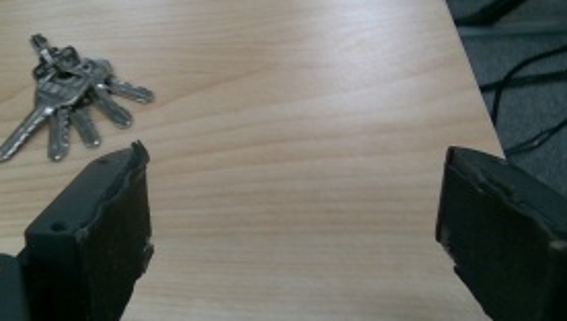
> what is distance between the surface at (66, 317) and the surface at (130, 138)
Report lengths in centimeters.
11.6 cm
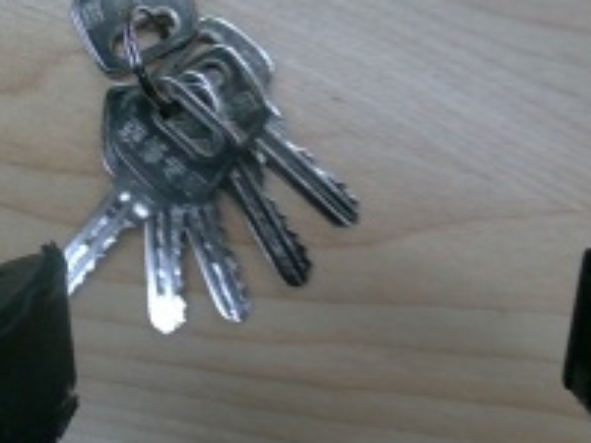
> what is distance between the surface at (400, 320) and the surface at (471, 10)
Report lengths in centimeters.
6.7 cm
